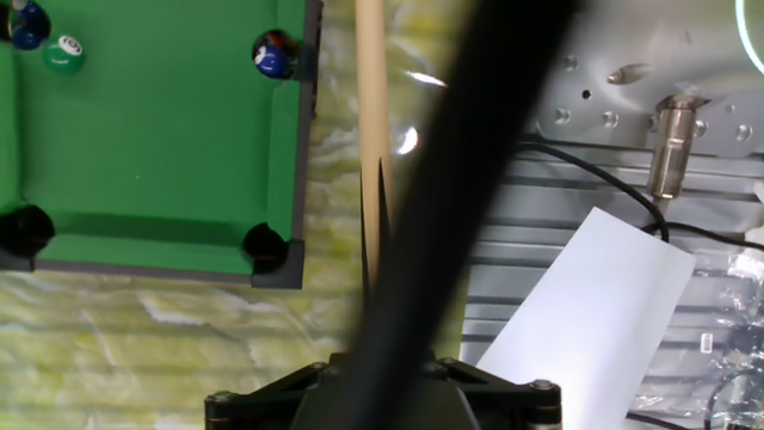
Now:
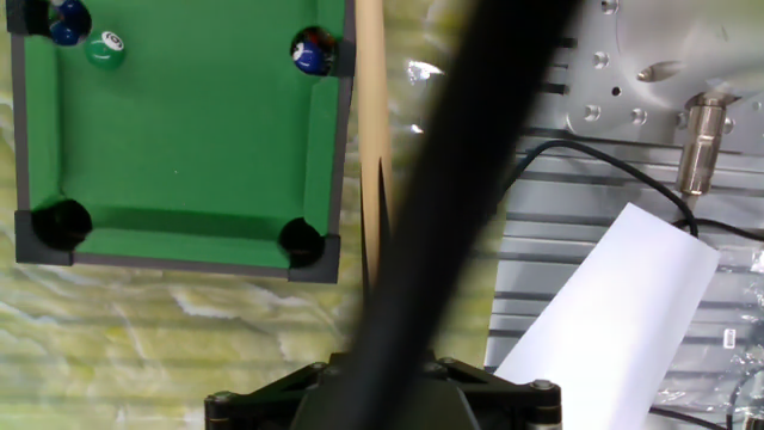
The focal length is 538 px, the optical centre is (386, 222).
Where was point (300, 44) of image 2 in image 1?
[262, 48]
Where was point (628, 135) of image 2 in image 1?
[599, 138]
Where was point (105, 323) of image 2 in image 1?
[73, 329]
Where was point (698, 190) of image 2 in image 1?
[669, 194]
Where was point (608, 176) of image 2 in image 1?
[579, 179]
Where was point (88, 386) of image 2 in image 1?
[57, 393]
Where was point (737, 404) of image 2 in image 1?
[715, 409]
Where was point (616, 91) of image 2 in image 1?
[586, 94]
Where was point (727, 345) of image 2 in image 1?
[704, 350]
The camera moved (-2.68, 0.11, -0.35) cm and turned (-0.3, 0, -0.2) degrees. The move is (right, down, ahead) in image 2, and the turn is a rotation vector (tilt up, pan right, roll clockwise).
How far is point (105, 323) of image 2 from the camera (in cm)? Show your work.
In image 1: (73, 329)
Lens distortion: small
Corrected for the turn = (73, 329) rotated by (0.3, 0, 0.2) degrees = (73, 325)
Parallax in x = 73 − 105 = -32 px
Pixels from centre = 73 − 386 = -313 px
Depth = (focal length × move right − pixels from centre × move ahead) ÷ parallax = (538 × (-2.68) − (-313) × (-0.35)) ÷ (-32) = (-1441.84 − 109.55) ÷ (-32) = -1551.39 ÷ (-32) = 48.5 cm
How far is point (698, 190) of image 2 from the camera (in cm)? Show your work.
In image 1: (669, 194)
Lens distortion: small
Corrected for the turn = (669, 194) rotated by (0.3, 0, 0.2) degrees = (669, 192)
Parallax in x = 669 − 698 = -29 px
Pixels from centre = 669 − 386 = 283 px
Depth = (focal length × move right − pixels from centre × move ahead) ÷ parallax = (538 × (-2.68) − 283 × (-0.35)) ÷ (-29) = (-1441.84 − (-99.05)) ÷ (-29) = -1342.79 ÷ (-29) = 46.3 cm
